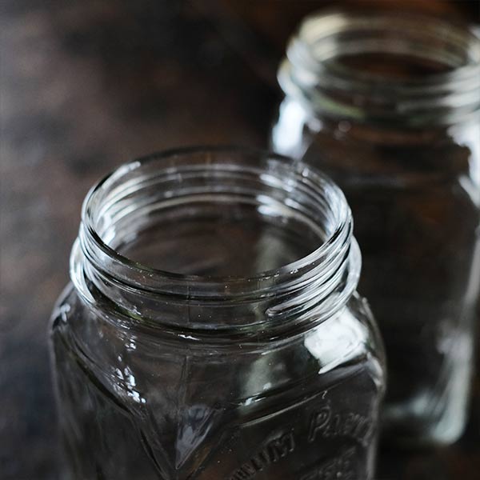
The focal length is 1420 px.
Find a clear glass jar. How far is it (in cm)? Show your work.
Position in the image: (217, 326)
Edge pixels: (176, 151), (250, 478)
Apparent span = √((250 − 176)² + (478 − 151)²) = 335 px
True span ≈ 9.4 cm
Distance from the camera = focal length × true span ÷ apparent span = 1420 × 9.4 ÷ 335 = 39.8 cm
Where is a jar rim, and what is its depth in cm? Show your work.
Position in the image: (222, 286)
Edge pixels: (78, 242), (354, 240)
Apparent span = √((354 − 78)² + (242 − 240)²) = 276 px
True span ≈ 7.4 cm
Distance from the camera = focal length × true span ÷ apparent span = 1420 × 7.4 ÷ 276 = 38.1 cm
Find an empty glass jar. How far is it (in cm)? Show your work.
Position in the image: (399, 187)
Edge pixels: (367, 14), (447, 440)
Apparent span = √((447 − 367)² + (440 − 14)²) = 433 px
True span ≈ 15.8 cm
Distance from the camera = focal length × true span ÷ apparent span = 1420 × 15.8 ÷ 433 = 51.8 cm
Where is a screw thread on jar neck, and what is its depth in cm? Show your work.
Position in the image: (212, 292)
Edge pixels: (80, 237), (358, 251)
Apparent span = √((358 − 80)² + (251 − 237)²) = 278 px
True span ≈ 7.8 cm
Distance from the camera = focal length × true span ÷ apparent span = 1420 × 7.8 ÷ 278 = 39.8 cm
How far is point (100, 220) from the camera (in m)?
0.41
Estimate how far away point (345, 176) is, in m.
0.51
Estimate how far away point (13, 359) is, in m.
0.52
